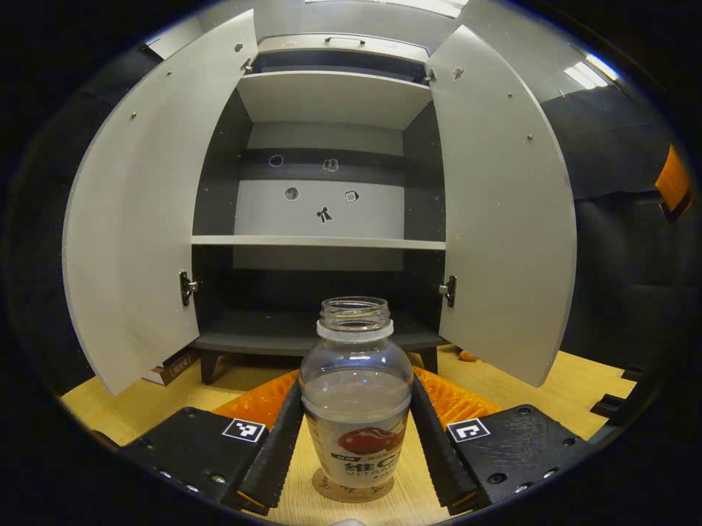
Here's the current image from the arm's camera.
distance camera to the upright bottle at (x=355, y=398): 9cm
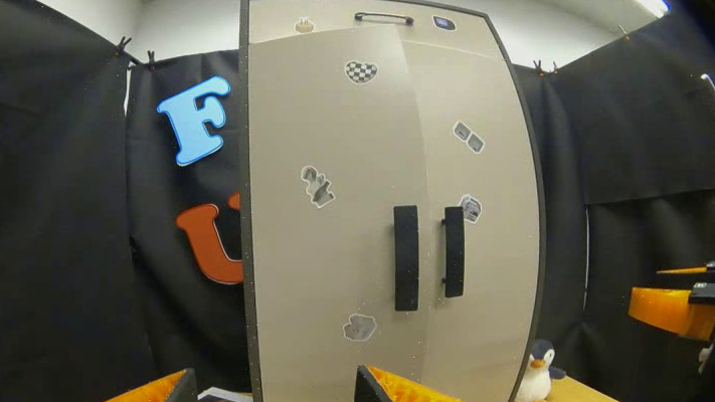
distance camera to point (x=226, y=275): 96cm
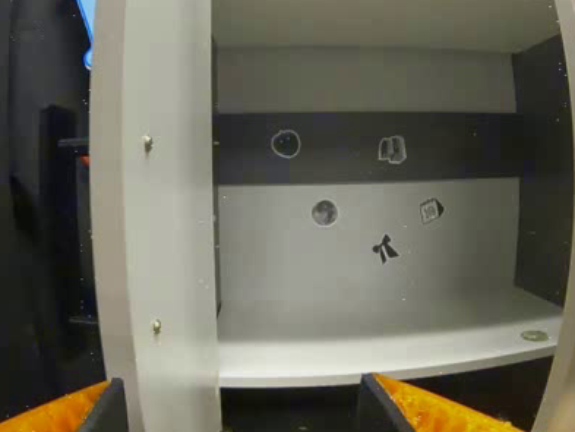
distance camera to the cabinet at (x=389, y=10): 48cm
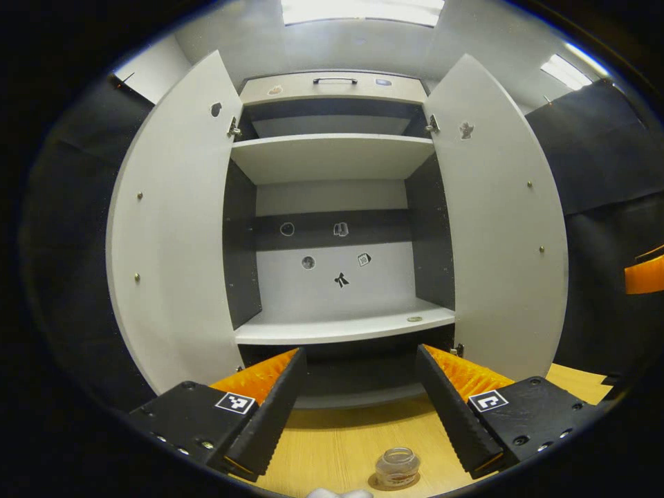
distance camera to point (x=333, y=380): 48cm
